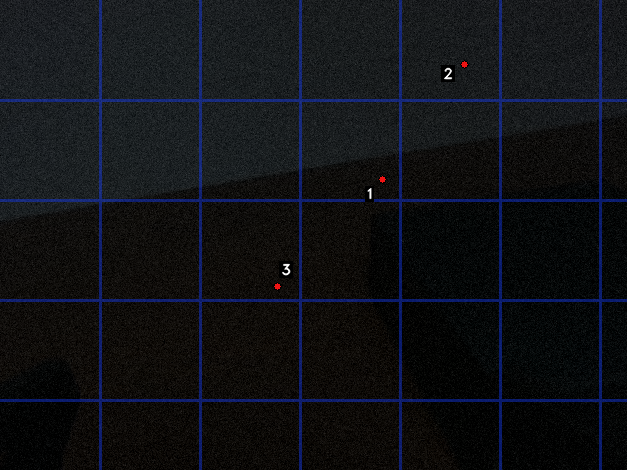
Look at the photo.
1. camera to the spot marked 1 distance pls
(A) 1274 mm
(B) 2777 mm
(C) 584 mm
C
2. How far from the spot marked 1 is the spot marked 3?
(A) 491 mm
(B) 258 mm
B
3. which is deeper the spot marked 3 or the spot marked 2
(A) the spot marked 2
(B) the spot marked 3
A
